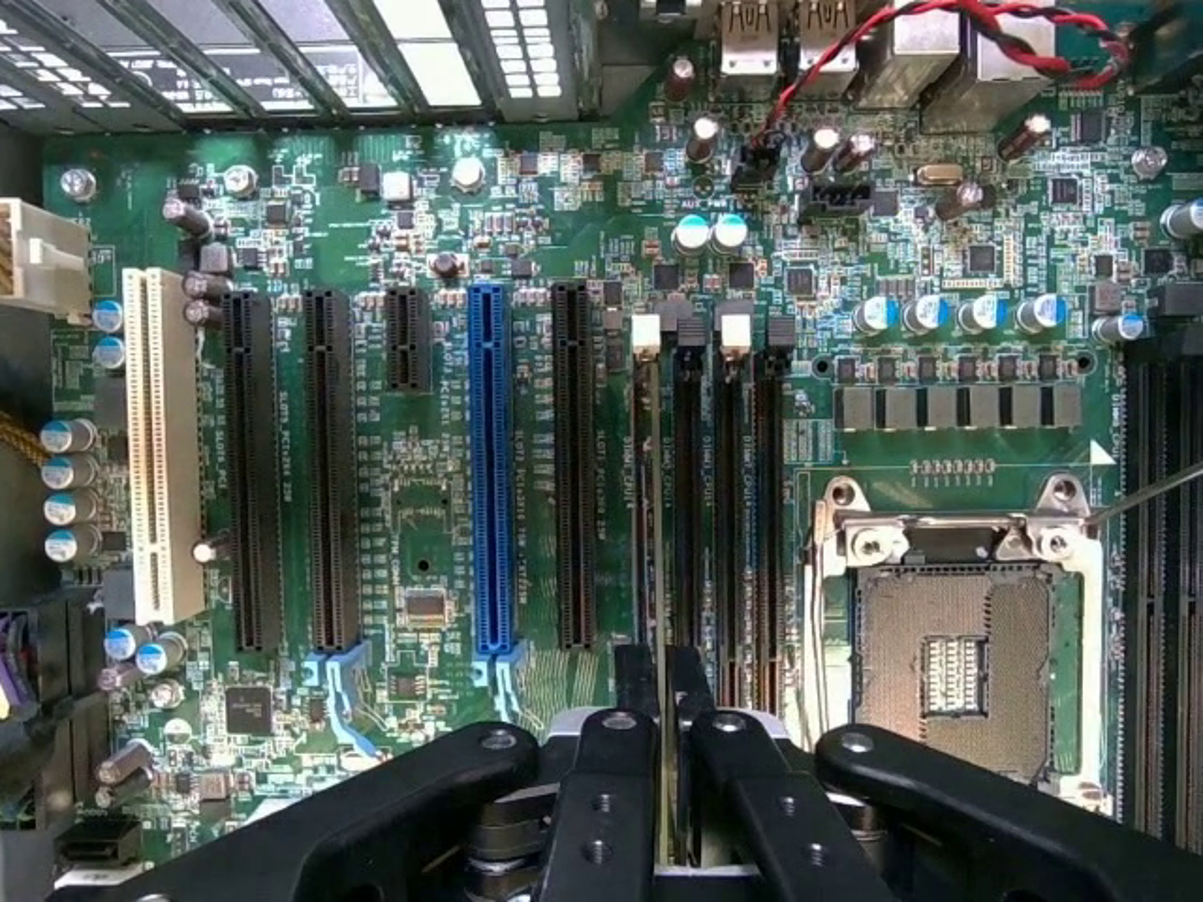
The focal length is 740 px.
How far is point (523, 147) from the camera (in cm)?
18.7
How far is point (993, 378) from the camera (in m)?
0.186
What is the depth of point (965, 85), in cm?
16.2
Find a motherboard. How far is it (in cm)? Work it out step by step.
Location: (440, 414)
Edge pixels: (44, 470), (1131, 421)
Size in the image = √((1131 − 44)² + (470 − 421)²) = 1088 px
Physical size ≈ 27.4 cm
Depth = focal length × physical size / size in the image = 740 × 27.4 / 1088 = 18.6 cm
